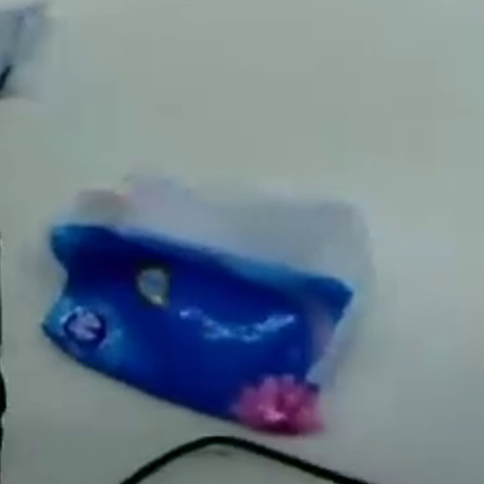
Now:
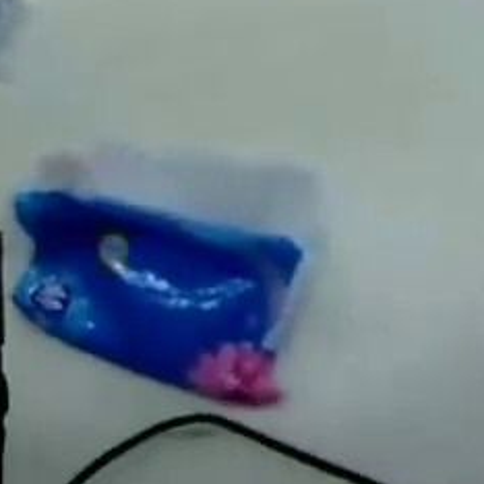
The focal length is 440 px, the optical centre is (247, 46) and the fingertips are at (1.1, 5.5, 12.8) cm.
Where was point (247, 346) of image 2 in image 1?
[289, 379]
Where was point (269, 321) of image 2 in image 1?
[313, 355]
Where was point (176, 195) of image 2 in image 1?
[219, 231]
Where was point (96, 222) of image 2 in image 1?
[135, 256]
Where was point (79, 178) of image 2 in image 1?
[121, 214]
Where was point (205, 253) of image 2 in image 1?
[250, 289]
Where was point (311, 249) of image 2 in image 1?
[360, 289]
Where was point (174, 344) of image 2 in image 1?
[216, 377]
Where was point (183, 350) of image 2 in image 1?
[225, 383]
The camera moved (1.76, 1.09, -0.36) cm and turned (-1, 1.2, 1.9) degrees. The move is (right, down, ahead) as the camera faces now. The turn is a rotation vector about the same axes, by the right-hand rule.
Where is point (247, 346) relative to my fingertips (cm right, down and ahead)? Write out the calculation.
Match in image 1: (289, 379)
Lens distortion: too large to triangulate
Depth ≈ 13.9 cm
Right of the camera ≈ 0.0 cm
Down from the camera ≈ 11.4 cm
Offset = (right, down, depth) - fingertips = (0.0, 11.4, 13.9) - (1.1, 5.5, 12.8) = (-1.1, 5.9, 1.1) cm
Between the fingers? no
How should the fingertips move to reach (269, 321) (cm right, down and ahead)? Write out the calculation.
Match in image 1: (313, 355)
Lens distortion: too large to triangulate
Depth ≈ 14.3 cm
Right of the camera ≈ 0.8 cm
Down from the camera ≈ 10.4 cm
Offset = (right, down, depth) - fingertips = (0.8, 10.4, 14.3) - (1.1, 5.5, 12.8) = (-0.3, 4.9, 1.5) cm
Between the fingers? no
